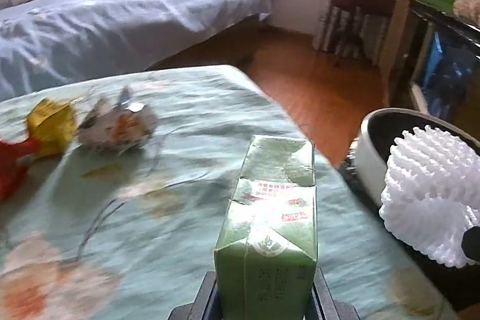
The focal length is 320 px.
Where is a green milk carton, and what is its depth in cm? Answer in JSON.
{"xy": [265, 254], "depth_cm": 9.3}
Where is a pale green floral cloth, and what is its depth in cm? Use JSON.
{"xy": [102, 242], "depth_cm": 18.9}
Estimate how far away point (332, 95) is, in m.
1.650
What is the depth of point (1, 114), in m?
0.289
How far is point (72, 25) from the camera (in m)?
0.523
